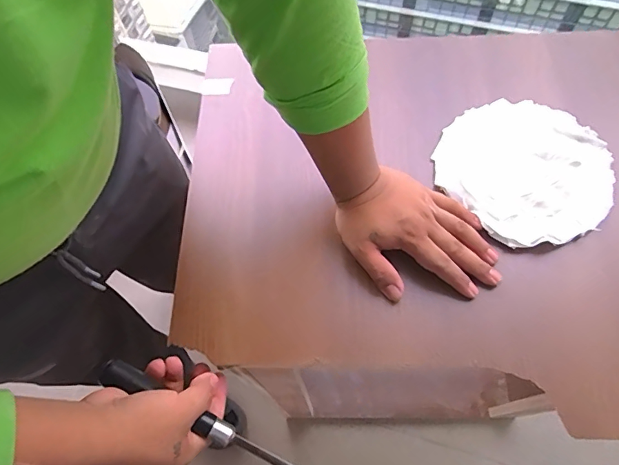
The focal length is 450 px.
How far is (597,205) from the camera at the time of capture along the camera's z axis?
46.2 cm

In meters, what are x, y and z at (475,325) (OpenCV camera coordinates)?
(0.160, 0.090, 0.429)

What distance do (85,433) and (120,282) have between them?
1.691 ft

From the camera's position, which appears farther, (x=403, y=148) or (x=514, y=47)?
(x=514, y=47)

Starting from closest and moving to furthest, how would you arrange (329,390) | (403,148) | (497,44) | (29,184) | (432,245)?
(29,184) < (432,245) < (403,148) < (497,44) < (329,390)

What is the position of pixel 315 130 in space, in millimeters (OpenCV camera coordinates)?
(5, -84, 375)

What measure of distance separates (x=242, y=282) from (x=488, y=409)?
80.2 cm

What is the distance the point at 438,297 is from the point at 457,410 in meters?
0.686

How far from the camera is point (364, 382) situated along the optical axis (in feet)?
3.330

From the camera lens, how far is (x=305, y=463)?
1.010m

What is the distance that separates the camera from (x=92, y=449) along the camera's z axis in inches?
12.45

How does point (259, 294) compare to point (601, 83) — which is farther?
point (601, 83)

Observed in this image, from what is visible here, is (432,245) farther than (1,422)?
Yes

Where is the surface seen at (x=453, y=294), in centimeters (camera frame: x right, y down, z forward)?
(14.3, 6.1, 44.3)

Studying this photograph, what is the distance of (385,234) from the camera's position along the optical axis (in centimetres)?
43.1

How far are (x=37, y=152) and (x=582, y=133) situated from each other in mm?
520

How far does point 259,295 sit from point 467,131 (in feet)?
0.986

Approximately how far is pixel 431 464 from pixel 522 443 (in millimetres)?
213

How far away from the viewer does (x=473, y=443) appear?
986 mm

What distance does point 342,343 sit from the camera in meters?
0.421

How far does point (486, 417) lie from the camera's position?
100.3cm

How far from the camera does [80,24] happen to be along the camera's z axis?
226 millimetres

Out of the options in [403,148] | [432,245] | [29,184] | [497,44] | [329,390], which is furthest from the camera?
[329,390]
